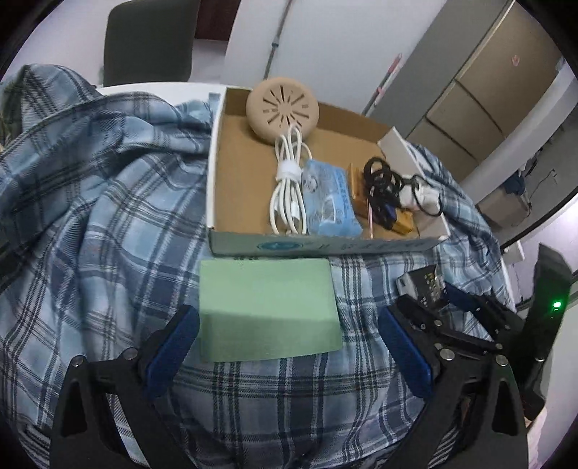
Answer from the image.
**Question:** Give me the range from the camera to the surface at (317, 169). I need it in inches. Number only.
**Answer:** 7.6

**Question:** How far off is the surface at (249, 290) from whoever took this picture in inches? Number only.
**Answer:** 5.8

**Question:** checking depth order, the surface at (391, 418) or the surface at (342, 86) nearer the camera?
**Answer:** surface at (391, 418)

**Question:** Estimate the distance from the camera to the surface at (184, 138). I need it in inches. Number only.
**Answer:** 6.8

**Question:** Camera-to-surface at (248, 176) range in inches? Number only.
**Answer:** 7.7

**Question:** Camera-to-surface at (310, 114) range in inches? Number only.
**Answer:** 8.5

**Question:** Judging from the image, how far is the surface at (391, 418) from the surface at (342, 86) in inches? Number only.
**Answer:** 56.5

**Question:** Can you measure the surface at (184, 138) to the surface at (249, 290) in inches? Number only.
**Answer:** 5.8

